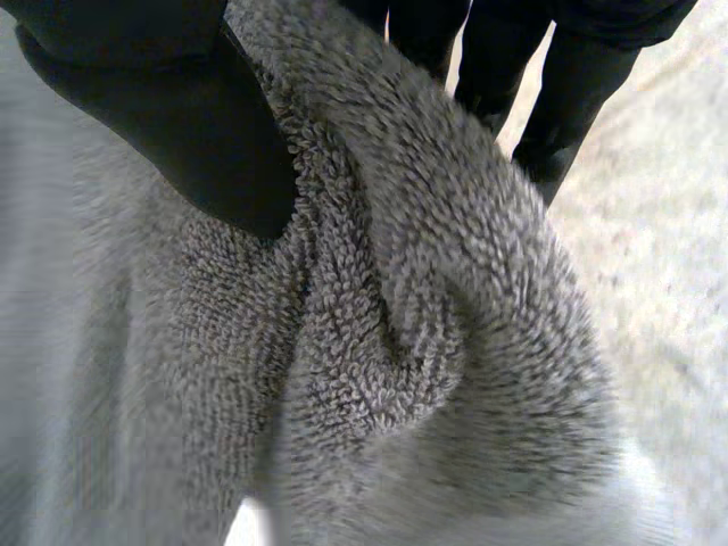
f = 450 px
Along the viewing direction, how far away is the spot at pixel (x=716, y=317) (cm)?
=> ~53.9 cm.
Not the pixel distance, the real one: how far is the spot at pixel (x=719, y=172) from the spot at pixel (x=671, y=423) (cm)?
=> ~33.0 cm.
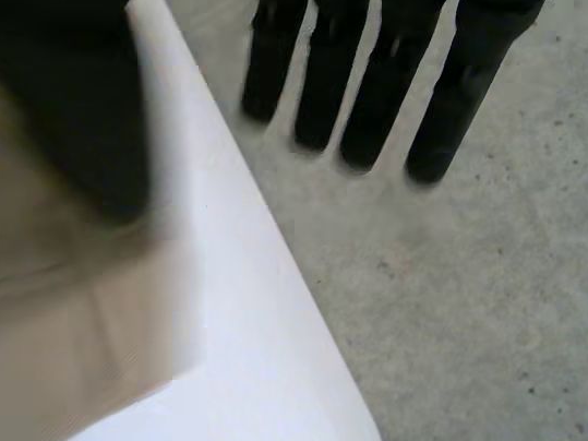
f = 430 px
Along the viewing direction, how far away is the spot at pixel (x=287, y=355) (cm)?
=> ~40.3 cm.
Not the pixel distance, the real one: how far is the spot at pixel (x=460, y=321) from the spot at pixel (x=145, y=9) (cm)?
=> ~54.9 cm.
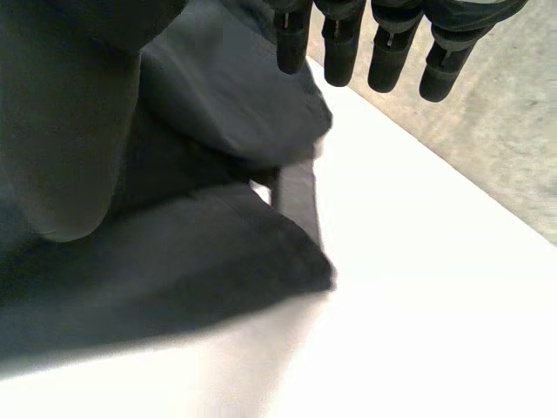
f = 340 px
Along the viewing direction, how far away is the spot at pixel (x=406, y=117) (cm)?
=> ~67.4 cm.
Not the pixel distance, the real one: how far is the spot at pixel (x=379, y=200) from the spot at pixel (x=538, y=171) (cm)?
=> ~32.5 cm.
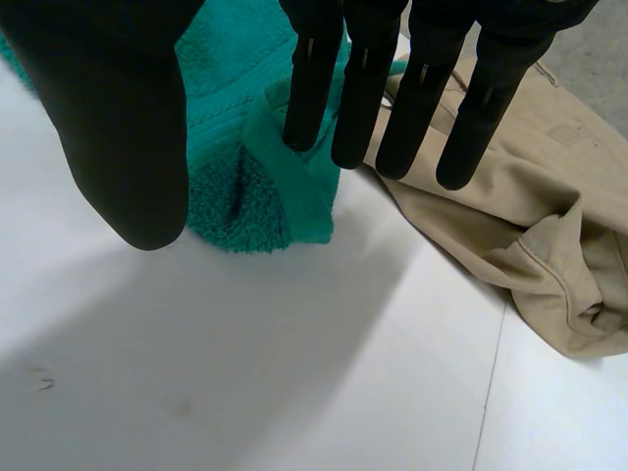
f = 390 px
Along the viewing direction, how far away is the spot at pixel (x=620, y=101) (cm)?
=> ~51.8 cm.
Not the pixel distance, the real one: how far is the spot at pixel (x=289, y=299) from the spot at pixel (x=36, y=99) (cm)?
=> ~12.2 cm.
